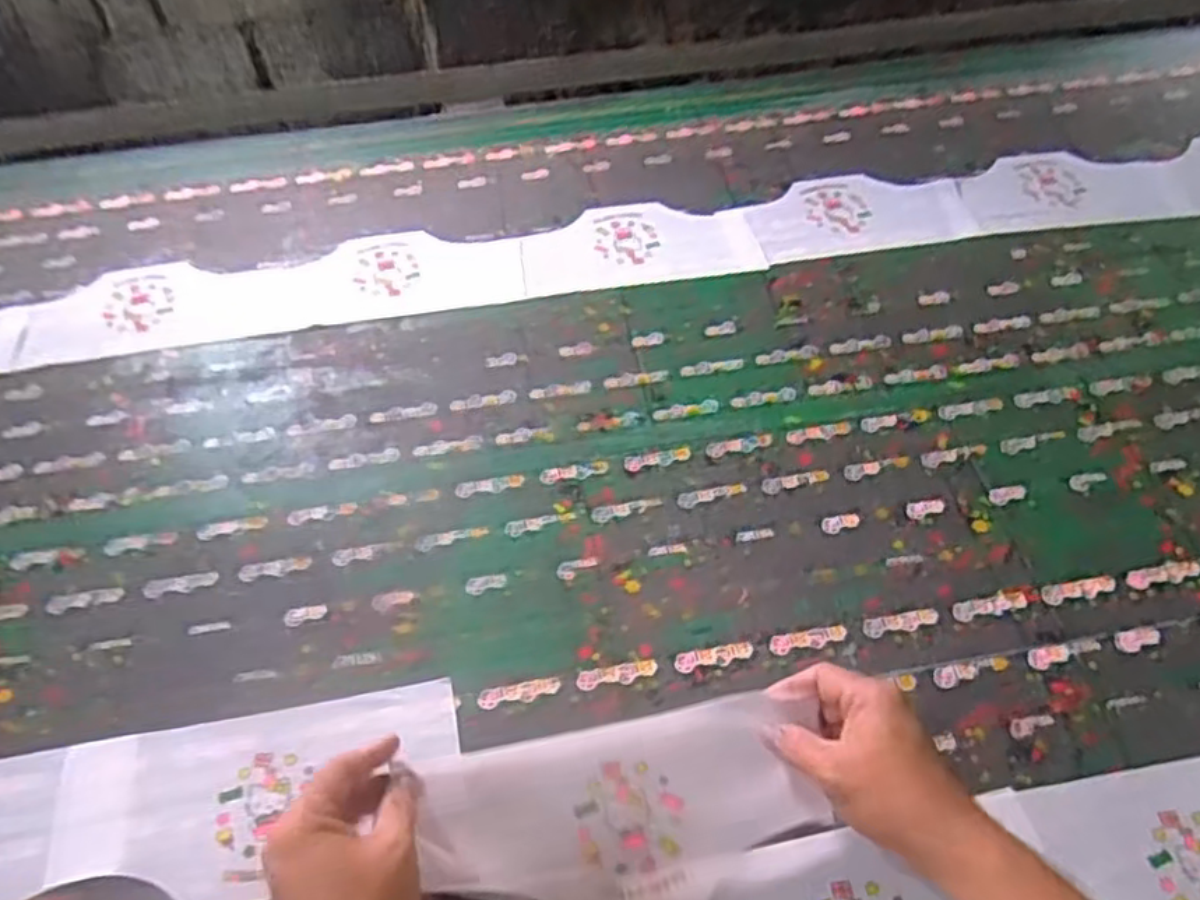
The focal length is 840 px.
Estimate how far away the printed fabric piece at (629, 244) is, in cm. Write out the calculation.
Endpoints: (521, 258), (752, 231)
Physical size ≈ 25.9 cm
Apparent size = √((752 − 521)² + (258 − 231)²) = 233 px
Depth = focal length × physical size ÷ apparent size = 840 × 25.9 ÷ 233 = 93.4 cm
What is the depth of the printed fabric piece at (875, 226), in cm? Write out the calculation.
Endpoints: (750, 226), (961, 198)
Physical size ≈ 24.4 cm
Apparent size = √((961 − 750)² + (226 − 198)²) = 213 px
Depth = focal length × physical size ÷ apparent size = 840 × 24.4 ÷ 213 = 96.2 cm
